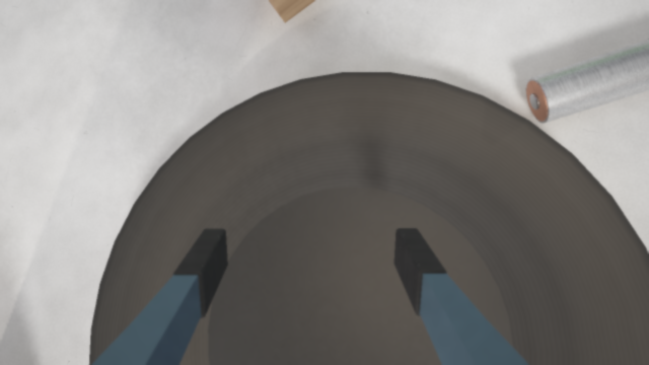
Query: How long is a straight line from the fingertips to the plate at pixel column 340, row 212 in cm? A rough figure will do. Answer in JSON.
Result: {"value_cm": 5}
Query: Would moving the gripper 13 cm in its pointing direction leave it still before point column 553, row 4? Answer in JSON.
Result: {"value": false}
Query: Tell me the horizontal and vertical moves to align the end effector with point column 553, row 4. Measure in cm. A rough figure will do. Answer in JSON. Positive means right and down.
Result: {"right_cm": 12, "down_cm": -9}
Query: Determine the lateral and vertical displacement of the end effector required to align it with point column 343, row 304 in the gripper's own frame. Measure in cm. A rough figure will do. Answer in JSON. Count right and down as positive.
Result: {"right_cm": 1, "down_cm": 4}
